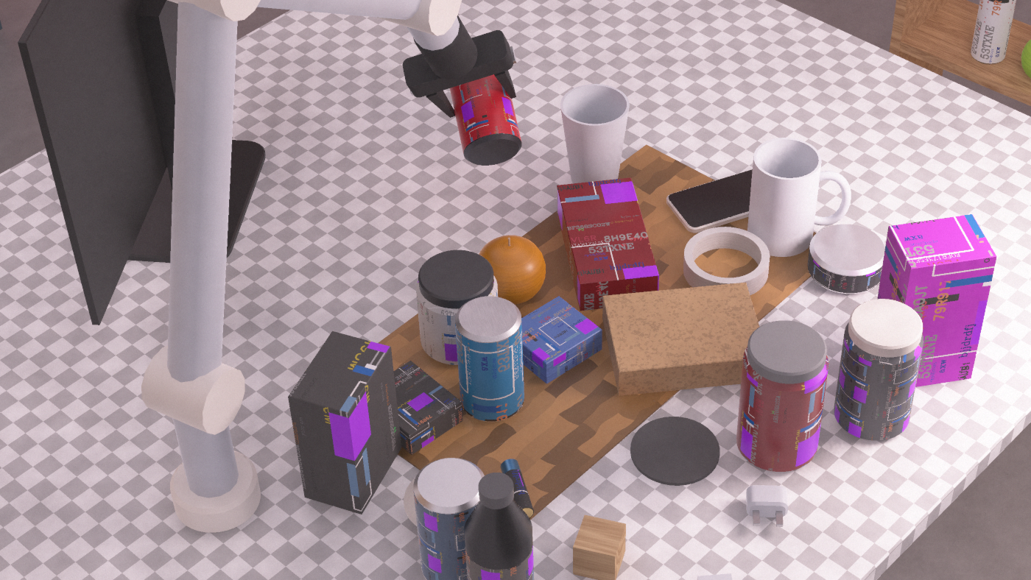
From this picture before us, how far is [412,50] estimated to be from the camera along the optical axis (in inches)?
90.40

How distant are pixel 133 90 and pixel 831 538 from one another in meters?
0.86

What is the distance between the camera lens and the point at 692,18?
2.33 metres

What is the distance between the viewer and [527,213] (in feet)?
6.73

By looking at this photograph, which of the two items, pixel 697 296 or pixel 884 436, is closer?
pixel 884 436

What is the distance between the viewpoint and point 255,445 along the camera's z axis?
1.79m

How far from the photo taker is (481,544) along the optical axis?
4.971 feet

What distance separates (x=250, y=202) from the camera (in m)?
2.08

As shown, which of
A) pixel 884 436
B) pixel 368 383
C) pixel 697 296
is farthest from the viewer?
pixel 697 296

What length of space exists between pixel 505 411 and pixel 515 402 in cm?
1.4

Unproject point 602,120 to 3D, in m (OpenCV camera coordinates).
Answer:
(0.102, -0.199, 2.069)

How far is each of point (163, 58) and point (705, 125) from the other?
667 millimetres

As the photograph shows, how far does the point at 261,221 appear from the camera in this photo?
6.731 ft

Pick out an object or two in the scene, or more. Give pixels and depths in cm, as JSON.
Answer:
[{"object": "jar", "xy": [782, 396], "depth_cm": 166.9}, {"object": "box", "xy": [678, 337], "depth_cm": 183.7}]

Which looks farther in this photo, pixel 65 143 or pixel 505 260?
pixel 505 260

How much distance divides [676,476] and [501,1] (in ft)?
2.85

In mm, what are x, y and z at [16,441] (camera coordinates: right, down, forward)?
(-511, 155, 1808)

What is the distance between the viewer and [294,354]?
1890 millimetres
